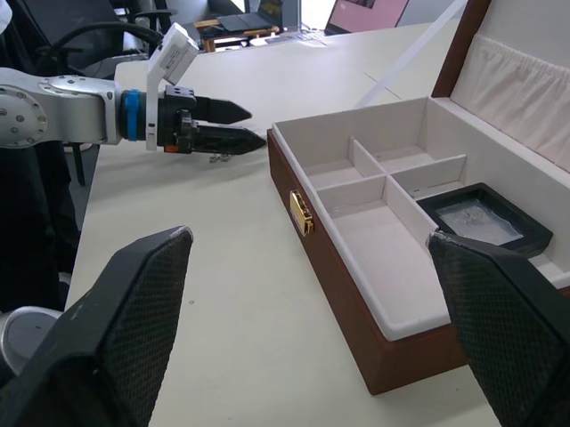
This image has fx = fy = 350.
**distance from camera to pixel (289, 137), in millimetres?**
~321 millimetres

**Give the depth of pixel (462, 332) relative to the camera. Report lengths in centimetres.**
~8 centimetres

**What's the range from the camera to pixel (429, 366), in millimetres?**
~179 millimetres

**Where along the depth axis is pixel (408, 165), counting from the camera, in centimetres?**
~34 centimetres

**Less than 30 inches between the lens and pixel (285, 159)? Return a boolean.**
true

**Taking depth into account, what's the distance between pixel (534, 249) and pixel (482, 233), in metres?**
~0.03 metres

